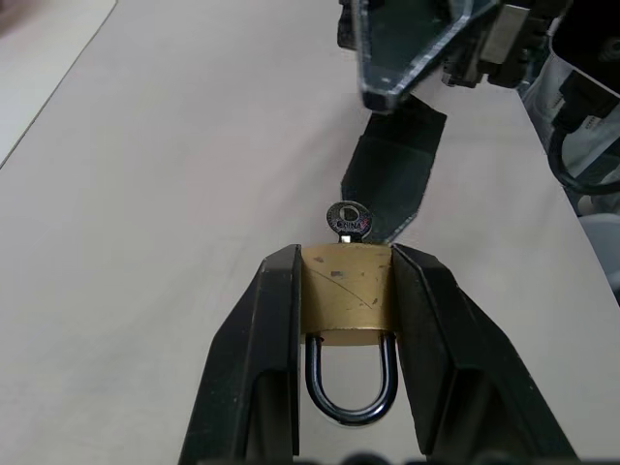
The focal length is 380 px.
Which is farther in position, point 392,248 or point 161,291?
point 161,291

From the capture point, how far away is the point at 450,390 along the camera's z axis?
6.1 cm

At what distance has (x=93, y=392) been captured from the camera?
0.167 m

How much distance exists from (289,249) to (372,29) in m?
0.053

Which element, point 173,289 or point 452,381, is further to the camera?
point 173,289

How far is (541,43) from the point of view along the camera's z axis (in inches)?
4.49

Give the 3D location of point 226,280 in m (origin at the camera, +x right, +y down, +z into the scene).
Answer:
(-0.045, 0.025, 0.206)

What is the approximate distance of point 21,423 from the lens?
0.159 metres

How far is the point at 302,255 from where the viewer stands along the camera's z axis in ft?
0.316

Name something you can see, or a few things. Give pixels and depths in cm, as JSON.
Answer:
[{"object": "brass padlock", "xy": [346, 287], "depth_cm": 8.8}, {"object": "key", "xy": [348, 219], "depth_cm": 10.5}]

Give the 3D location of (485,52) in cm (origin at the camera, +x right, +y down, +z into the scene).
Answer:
(5.4, -5.6, 11.6)

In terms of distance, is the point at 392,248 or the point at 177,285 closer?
the point at 392,248

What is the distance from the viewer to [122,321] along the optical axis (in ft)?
0.618

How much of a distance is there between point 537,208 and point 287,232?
6.25 inches

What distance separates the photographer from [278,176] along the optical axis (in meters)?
0.249

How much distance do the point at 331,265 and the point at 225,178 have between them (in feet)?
0.563

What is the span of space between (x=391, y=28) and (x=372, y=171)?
4.4 cm

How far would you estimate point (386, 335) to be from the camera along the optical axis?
8.9 centimetres
